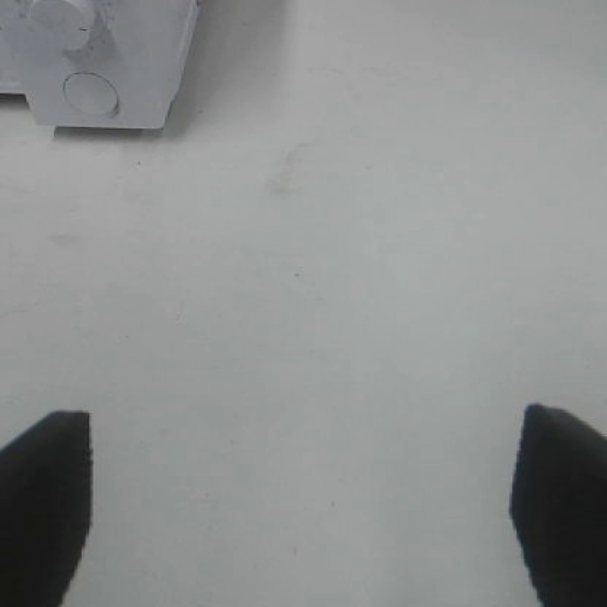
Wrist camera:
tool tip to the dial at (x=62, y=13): 38.6 centimeters
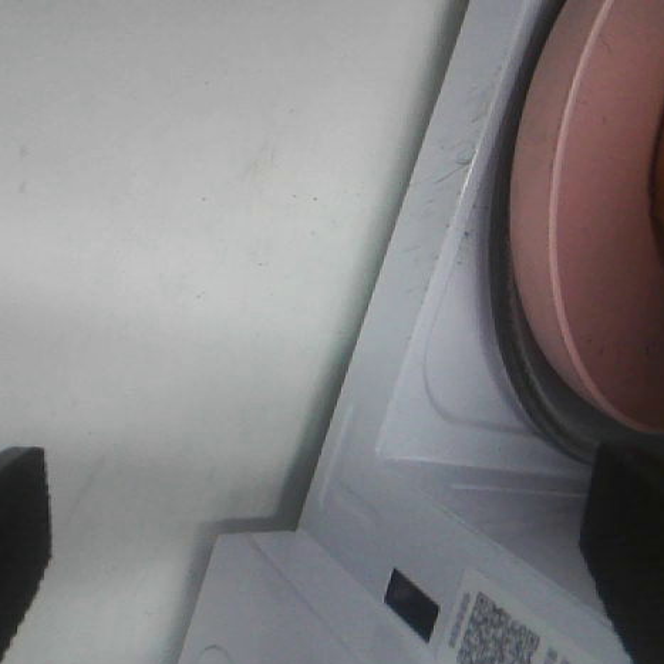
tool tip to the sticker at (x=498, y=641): 6.8 centimeters
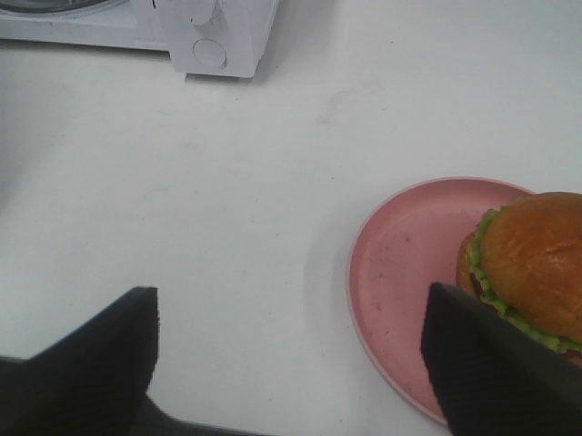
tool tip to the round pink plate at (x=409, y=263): 27.7 centimeters
